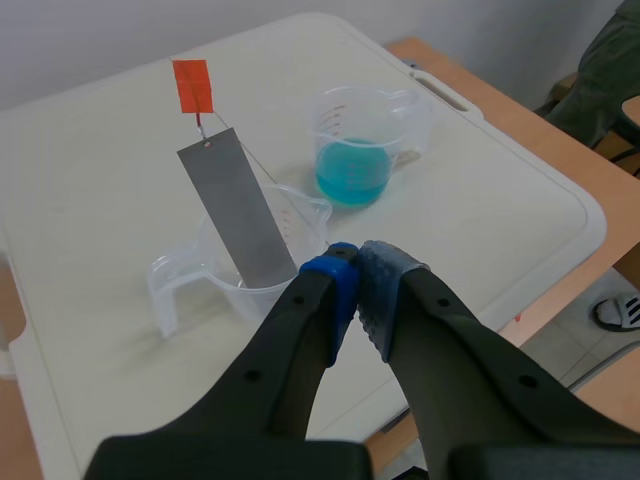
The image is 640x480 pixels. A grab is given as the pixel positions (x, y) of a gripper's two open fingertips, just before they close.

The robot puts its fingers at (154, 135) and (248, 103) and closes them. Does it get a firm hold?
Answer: Yes

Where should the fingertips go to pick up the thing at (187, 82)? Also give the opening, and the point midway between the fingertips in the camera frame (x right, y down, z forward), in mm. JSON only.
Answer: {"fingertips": [[147, 131], [255, 106]], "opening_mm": 57, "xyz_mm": [-63, -68, 205]}

